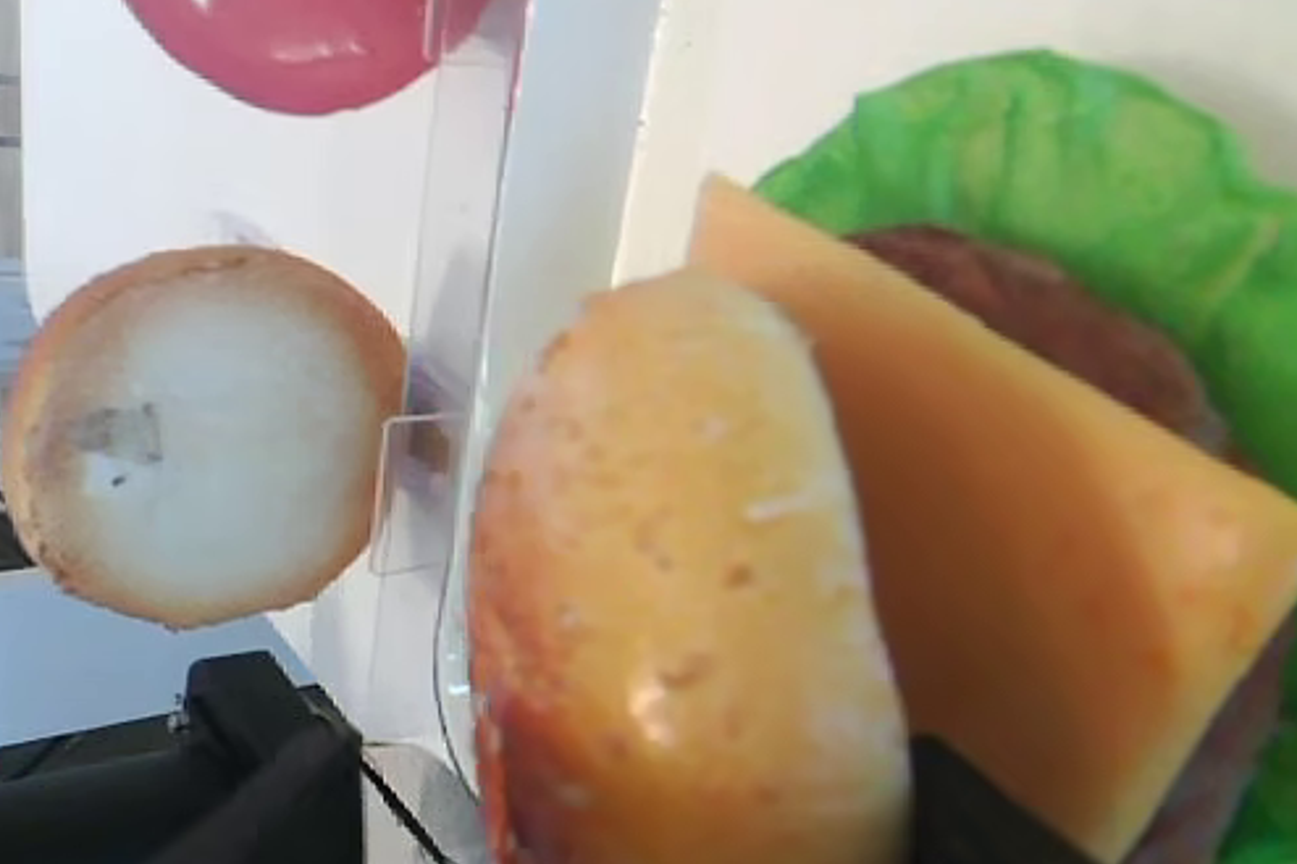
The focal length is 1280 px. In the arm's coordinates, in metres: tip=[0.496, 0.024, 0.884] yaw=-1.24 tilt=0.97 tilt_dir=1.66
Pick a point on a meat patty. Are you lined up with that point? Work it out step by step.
Meat patty: pixel (1012, 292)
Going straight down, the gripper lands at: (614, 818)
Offset right in the image: about 0.002 m
Offset up in the image: about 0.050 m
Image right, in the arm's axes = (cos(yaw), sin(yaw)) = (cos(-1.24), sin(-1.24)) = (0.325, -0.946)
Image up, in the arm's axes = (-sin(yaw), cos(yaw)) = (0.946, 0.325)
Move = offset right * image right + offset up * image up = 0.002 * (0.325, -0.946) + 0.050 * (0.946, 0.325) = (0.048, 0.014) m
Target = tip + move = (0.496, 0.024) + (0.048, 0.014) = (0.544, 0.038) m
Length of the move = sqrt(0.048^2 + 0.014^2) = 0.050 m
Lined up (within 0.02 m)? 0.050 >= 0.02, so no
